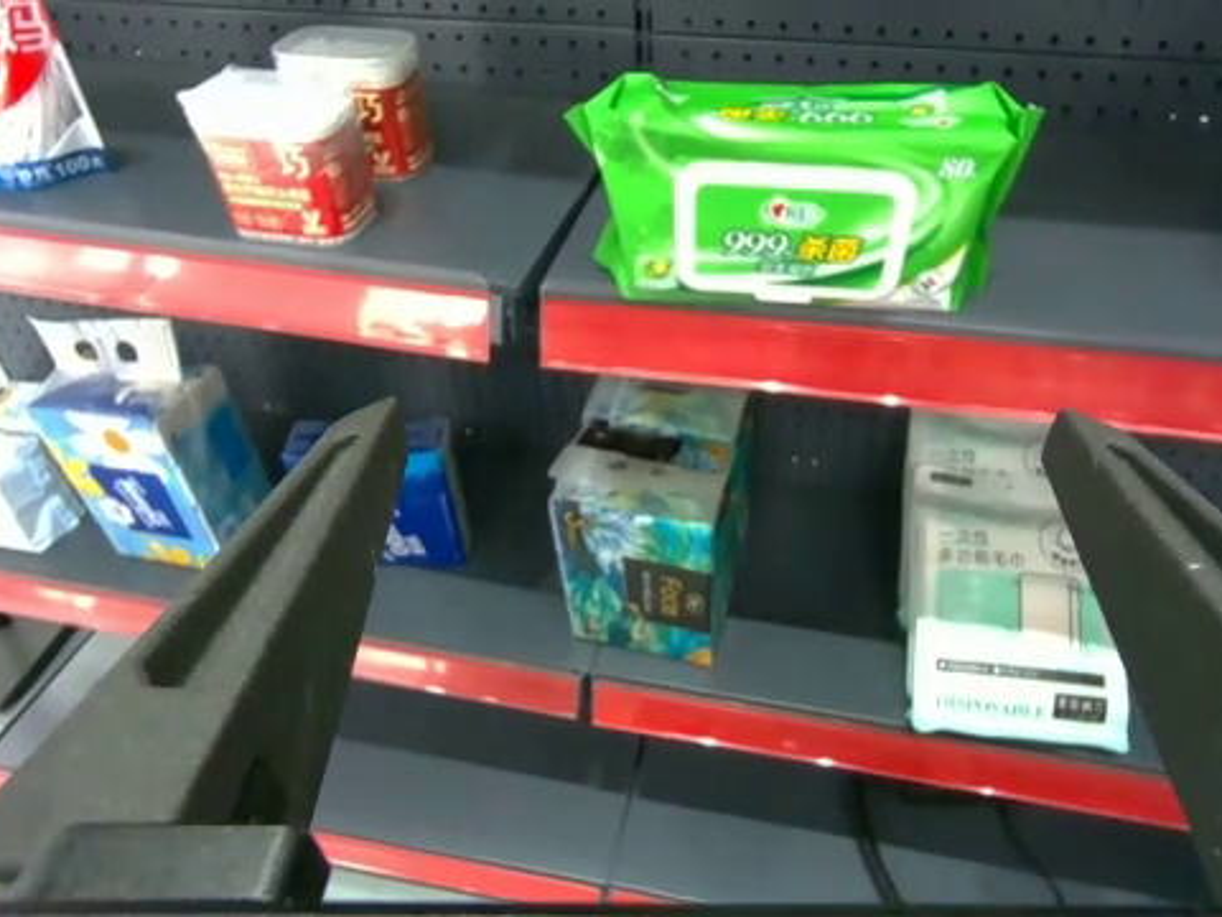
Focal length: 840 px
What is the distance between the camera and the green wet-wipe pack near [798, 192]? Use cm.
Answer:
Around 40 cm
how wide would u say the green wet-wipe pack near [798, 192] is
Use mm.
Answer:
Around 105 mm
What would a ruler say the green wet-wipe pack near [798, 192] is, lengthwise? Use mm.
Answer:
Around 195 mm
